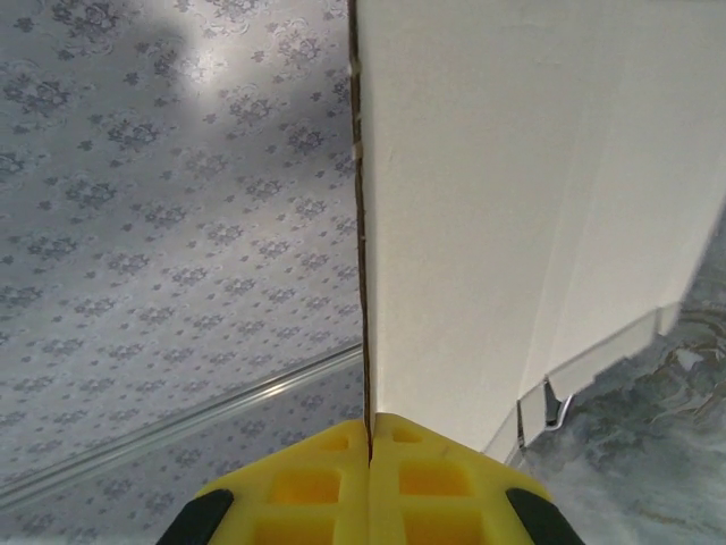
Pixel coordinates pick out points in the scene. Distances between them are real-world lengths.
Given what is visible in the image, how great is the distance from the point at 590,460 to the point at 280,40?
1.967 ft

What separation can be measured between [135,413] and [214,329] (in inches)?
9.61

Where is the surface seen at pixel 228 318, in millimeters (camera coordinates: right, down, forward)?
(-232, 77, 755)

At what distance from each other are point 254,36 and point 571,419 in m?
0.566

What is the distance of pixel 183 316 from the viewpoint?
700mm

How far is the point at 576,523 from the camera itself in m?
0.595

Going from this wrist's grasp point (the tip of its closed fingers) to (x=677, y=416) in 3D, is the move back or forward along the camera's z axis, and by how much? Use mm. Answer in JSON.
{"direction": "forward", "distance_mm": 304}

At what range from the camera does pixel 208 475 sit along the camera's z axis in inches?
33.09

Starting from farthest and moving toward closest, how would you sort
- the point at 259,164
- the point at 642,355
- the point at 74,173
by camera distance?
the point at 259,164
the point at 74,173
the point at 642,355

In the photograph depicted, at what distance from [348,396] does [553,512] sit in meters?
0.922

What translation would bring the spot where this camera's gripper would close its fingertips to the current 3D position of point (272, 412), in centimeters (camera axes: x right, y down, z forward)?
(-19.3, 25.6, 82.9)

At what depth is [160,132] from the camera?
0.485 meters

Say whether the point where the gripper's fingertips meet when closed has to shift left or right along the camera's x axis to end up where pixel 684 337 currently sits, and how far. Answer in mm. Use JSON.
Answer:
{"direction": "right", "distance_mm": 265}

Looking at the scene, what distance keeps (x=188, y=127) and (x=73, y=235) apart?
0.192 meters

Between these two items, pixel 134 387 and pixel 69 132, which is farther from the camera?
pixel 134 387

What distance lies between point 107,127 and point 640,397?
60.3 cm

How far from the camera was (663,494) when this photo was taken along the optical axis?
0.442 metres

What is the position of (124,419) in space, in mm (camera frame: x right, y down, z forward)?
(-446, 272, 816)

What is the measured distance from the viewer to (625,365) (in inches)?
16.96

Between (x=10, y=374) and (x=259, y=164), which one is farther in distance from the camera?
(x=10, y=374)

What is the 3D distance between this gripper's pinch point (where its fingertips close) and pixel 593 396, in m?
0.478

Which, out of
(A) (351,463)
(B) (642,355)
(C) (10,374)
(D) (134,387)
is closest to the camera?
(A) (351,463)

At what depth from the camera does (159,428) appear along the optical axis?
2.860 feet

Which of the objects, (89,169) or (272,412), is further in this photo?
(272,412)

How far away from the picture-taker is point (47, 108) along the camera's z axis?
42.0 cm

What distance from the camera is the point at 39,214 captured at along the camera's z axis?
485 mm

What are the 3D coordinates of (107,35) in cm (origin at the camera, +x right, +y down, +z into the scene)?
(-23.6, -21.8, 40.2)
